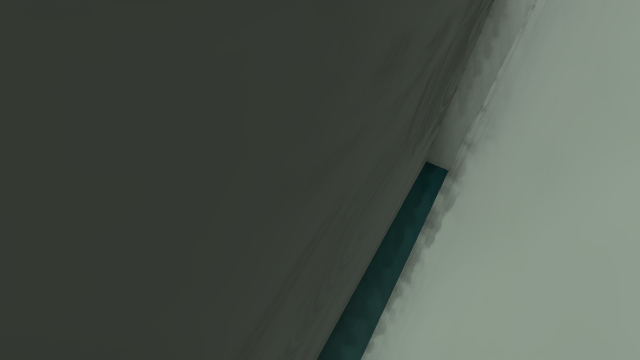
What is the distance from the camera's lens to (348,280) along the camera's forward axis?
1.148 m

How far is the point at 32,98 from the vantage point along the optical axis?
0.104 metres

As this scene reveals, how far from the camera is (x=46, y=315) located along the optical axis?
0.142 metres

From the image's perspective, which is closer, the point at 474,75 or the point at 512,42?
the point at 512,42

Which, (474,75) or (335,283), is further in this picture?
(474,75)

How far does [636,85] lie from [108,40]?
6.74 inches

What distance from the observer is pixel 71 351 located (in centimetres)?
16.3

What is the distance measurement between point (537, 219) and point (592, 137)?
3.4cm

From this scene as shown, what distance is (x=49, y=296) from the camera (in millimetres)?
139

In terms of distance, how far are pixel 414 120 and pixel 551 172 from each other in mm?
788

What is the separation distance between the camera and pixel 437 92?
42.71 inches

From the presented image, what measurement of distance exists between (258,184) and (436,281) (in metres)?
0.188

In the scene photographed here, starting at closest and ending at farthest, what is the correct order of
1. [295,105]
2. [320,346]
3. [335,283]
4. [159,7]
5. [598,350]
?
[598,350]
[159,7]
[295,105]
[335,283]
[320,346]

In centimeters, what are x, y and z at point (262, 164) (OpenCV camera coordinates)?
(-4.5, -1.2, 25.2)

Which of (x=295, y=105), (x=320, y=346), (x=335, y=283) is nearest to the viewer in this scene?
(x=295, y=105)

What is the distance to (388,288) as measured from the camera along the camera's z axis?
63.21 inches

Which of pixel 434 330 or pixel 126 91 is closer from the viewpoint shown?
pixel 126 91

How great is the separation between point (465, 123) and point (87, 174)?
2.084 m

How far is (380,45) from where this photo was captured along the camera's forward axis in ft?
1.235

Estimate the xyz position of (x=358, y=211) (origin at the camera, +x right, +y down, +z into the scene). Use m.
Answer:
(0.085, 0.070, 0.723)

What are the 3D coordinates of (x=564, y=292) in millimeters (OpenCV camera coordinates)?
(61, 28, 81)

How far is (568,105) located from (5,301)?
253mm

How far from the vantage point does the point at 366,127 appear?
0.477m
